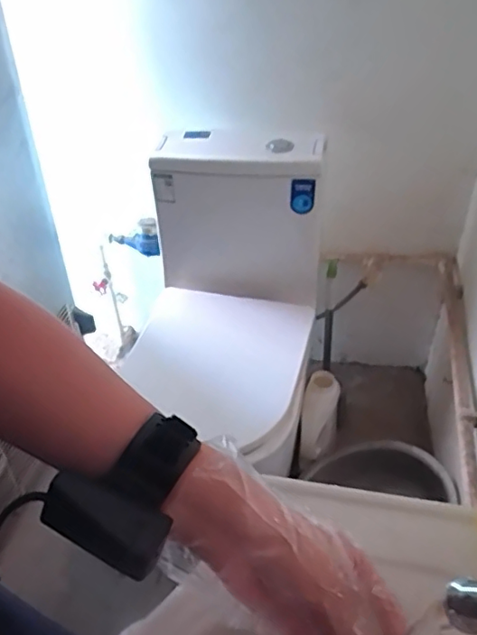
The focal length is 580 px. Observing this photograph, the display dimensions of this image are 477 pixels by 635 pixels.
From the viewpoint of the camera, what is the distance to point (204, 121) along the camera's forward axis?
55.28 inches

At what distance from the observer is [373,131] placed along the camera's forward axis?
5.213ft

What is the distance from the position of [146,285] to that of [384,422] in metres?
0.79

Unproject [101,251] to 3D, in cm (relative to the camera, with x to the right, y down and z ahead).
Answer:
(-39.3, -19.0, 164.2)

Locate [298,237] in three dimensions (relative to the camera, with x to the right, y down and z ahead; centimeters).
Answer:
(12.9, -17.4, 127.7)

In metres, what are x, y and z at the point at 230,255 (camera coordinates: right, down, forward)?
(-0.019, -0.140, 1.321)

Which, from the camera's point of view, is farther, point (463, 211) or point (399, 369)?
point (399, 369)

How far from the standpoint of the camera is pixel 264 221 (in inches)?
49.75

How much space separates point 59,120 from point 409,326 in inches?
44.08

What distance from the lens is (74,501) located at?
304 millimetres

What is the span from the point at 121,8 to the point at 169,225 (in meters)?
0.51

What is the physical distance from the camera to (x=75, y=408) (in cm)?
33.7

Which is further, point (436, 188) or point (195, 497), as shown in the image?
point (436, 188)

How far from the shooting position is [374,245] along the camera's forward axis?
174.0 cm

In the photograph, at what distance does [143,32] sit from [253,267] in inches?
24.36

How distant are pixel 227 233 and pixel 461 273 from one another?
24.51 inches

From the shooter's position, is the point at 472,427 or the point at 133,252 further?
the point at 133,252

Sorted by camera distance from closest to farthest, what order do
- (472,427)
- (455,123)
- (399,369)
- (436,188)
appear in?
1. (472,427)
2. (455,123)
3. (436,188)
4. (399,369)

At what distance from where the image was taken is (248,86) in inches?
52.59

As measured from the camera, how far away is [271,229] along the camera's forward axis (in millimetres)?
1269

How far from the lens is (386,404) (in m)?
1.72

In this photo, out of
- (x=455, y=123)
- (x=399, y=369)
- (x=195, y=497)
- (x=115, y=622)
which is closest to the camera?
(x=195, y=497)

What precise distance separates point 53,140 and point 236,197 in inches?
25.20
